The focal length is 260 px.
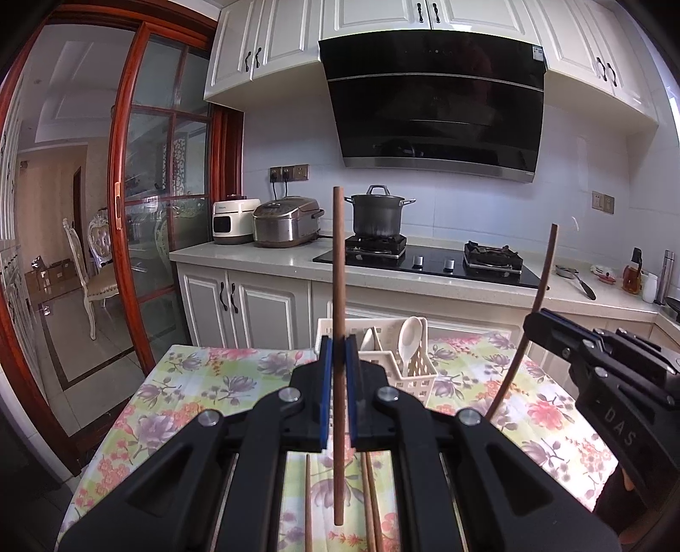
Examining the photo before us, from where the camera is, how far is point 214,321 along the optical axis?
1117mm

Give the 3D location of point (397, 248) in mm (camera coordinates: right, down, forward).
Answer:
(210, -113, 928)

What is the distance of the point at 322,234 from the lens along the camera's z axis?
1383mm

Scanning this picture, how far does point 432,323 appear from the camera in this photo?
0.747 metres

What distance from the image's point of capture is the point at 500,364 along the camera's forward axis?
460 mm

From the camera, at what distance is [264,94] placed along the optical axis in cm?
112.0

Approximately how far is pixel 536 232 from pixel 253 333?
4.619 feet

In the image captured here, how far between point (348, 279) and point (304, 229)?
0.485m

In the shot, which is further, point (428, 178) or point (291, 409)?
point (428, 178)

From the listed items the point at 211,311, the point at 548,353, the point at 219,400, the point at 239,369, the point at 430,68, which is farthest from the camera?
the point at 211,311

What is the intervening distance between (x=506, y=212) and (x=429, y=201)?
395 mm

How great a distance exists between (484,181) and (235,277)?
118.9 cm

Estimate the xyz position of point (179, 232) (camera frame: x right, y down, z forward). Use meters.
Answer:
(-0.925, -0.277, 1.305)

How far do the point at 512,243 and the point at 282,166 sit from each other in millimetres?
1312

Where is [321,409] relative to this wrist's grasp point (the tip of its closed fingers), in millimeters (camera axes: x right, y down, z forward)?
(-5, 2, -62)

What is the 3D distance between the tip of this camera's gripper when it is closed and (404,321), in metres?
0.238

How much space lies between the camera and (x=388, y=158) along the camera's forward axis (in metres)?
1.081

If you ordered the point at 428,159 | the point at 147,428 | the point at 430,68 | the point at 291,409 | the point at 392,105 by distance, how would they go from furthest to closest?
the point at 428,159, the point at 392,105, the point at 430,68, the point at 147,428, the point at 291,409

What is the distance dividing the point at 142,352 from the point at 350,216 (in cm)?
134.0

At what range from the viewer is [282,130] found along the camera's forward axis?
133.0 cm

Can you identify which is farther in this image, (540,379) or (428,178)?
(428,178)

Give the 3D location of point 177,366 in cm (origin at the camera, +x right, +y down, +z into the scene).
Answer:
(-32.7, 17.6, 44.0)

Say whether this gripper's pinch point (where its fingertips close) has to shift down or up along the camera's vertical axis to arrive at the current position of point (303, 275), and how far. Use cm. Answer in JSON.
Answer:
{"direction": "up", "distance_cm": 4.8}

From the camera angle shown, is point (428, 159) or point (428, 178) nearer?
point (428, 159)

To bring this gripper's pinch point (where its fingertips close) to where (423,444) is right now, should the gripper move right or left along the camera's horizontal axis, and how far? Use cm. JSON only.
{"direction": "right", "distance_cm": 2.1}

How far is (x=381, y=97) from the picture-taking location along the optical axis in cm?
87.2

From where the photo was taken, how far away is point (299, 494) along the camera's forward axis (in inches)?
8.83
